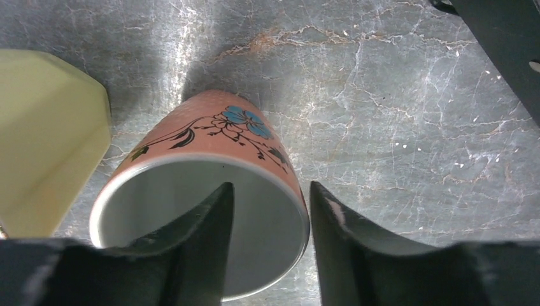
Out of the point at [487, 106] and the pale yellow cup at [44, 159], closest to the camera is the pale yellow cup at [44, 159].
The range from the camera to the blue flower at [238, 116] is 122 millimetres.
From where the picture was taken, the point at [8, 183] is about 87 millimetres away.
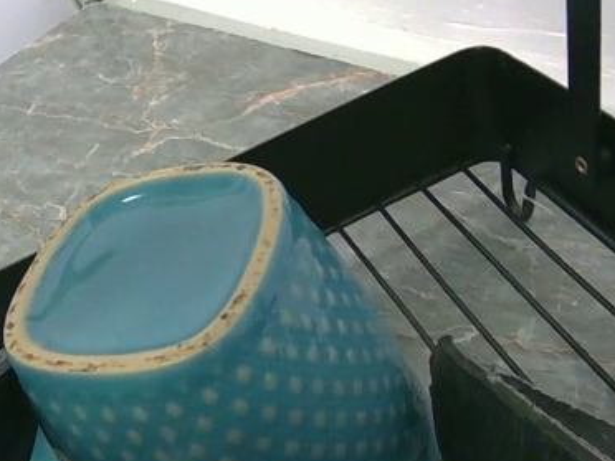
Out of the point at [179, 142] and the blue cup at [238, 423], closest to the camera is the blue cup at [238, 423].
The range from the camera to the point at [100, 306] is 113 millimetres.
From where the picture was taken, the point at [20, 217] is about 393 millimetres away.
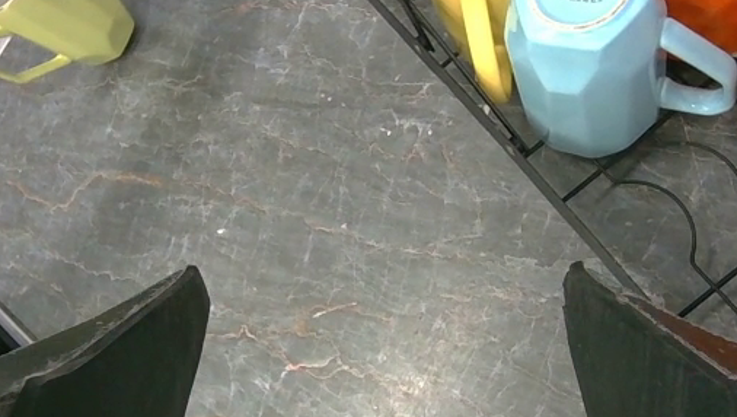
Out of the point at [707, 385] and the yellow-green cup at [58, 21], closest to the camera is the point at [707, 385].
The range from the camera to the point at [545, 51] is 285 millimetres.
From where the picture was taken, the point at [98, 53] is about 560 millimetres away.
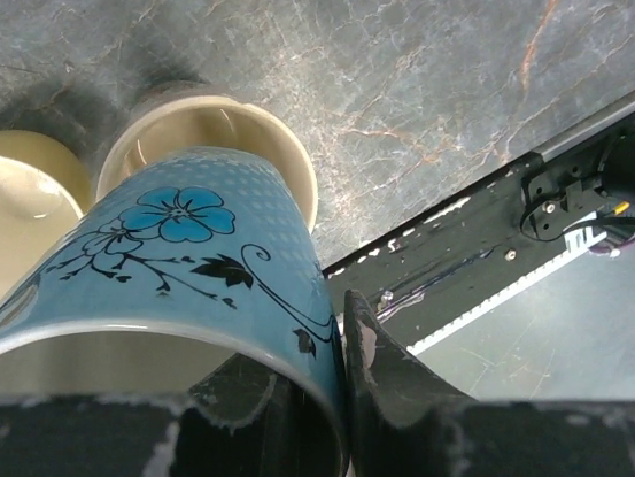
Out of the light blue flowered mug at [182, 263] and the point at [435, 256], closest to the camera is the light blue flowered mug at [182, 263].
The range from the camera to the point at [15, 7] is 275 millimetres.
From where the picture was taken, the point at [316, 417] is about 106 millimetres away.
